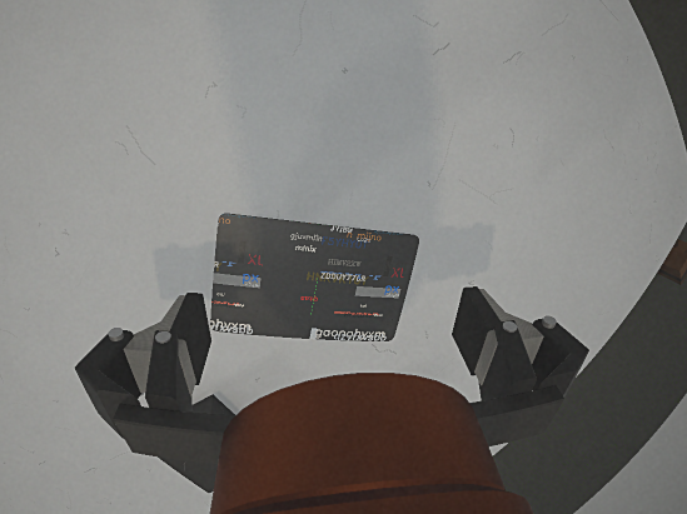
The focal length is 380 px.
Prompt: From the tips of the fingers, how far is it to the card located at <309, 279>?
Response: 0.036 m

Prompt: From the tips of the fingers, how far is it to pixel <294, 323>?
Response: 0.044 m

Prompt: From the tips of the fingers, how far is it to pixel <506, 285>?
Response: 0.108 m

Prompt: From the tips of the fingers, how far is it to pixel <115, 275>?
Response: 0.095 m

